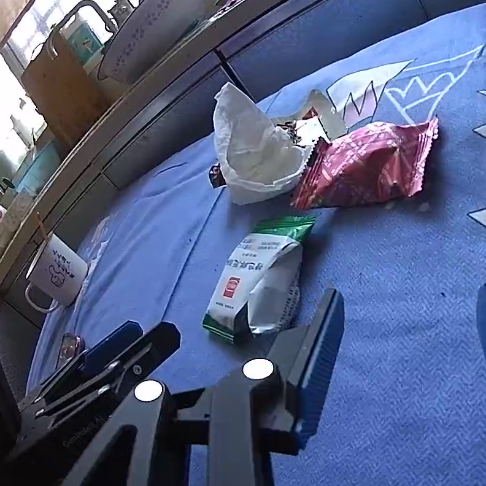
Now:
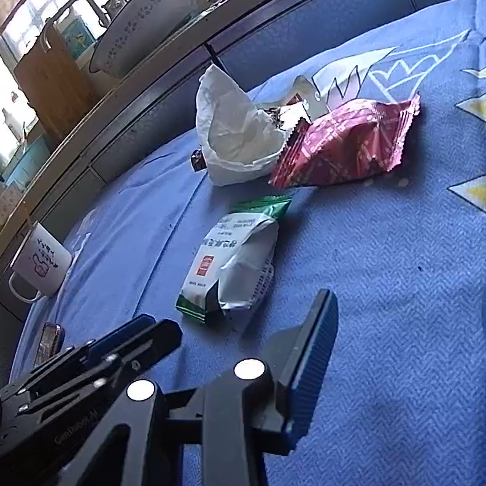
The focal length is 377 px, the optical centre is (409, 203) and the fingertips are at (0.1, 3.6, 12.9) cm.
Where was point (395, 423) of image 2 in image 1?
[423, 439]
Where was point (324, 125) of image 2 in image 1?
[344, 147]
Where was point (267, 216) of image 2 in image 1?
[291, 240]
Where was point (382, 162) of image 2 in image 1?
[403, 187]
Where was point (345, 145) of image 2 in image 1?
[366, 169]
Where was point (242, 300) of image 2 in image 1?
[271, 323]
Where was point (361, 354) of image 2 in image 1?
[390, 375]
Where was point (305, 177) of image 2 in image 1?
[327, 198]
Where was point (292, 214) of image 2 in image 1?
[315, 235]
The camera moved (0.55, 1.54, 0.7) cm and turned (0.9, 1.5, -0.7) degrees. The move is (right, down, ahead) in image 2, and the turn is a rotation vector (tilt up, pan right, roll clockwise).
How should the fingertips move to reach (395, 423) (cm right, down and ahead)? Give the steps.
Match in image 1: (423, 439)
Lens distortion: too large to triangulate
Depth by eye: about 11.1 cm
Right of the camera: about -0.5 cm
Down from the camera: about 7.4 cm
Offset = (right, down, depth) - fingertips = (-0.5, 7.4, 11.1) - (0.1, 3.6, 12.9) = (-0.6, 3.8, -1.8) cm
Between the fingers? no
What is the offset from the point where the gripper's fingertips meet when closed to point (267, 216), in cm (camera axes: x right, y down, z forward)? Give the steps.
Match in image 1: (291, 240)
Lens distortion: small
Corrected for the turn = (291, 240) rotated by (-0.9, -1.5, 0.7) degrees = (279, 245)
Disparity in y = 245 - 216 = 29 px
Pixels from centre = 245 - 203 = 42 px
Depth = (focal length * move down - pixels from centre * move ahead) / disparity = (377 * 1.54 - 42 * 0.7) / 29 = (580.58 - 29.4) / 29 = 551.18 / 29 = 19.0 cm
Right of the camera: about -7.6 cm
Down from the camera: about 0.7 cm
Offset = (right, down, depth) - fingertips = (-7.6, 0.7, 19.0) - (0.1, 3.6, 12.9) = (-7.7, -2.9, 6.1) cm
Between the fingers? no
